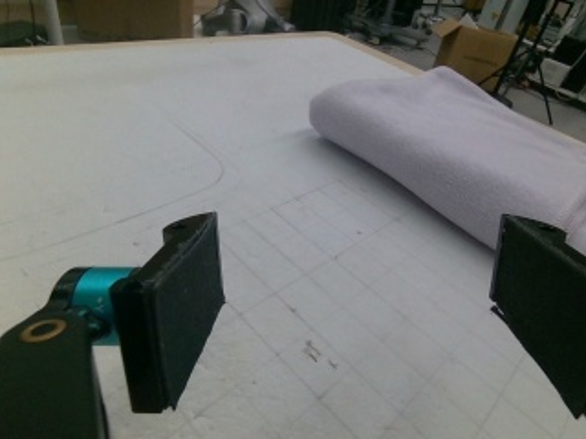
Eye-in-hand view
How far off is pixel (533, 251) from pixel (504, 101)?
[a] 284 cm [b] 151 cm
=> [a] 284 cm
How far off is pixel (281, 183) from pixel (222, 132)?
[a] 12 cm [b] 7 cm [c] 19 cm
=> [b] 7 cm
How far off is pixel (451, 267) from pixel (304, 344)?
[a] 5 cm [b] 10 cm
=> [b] 10 cm
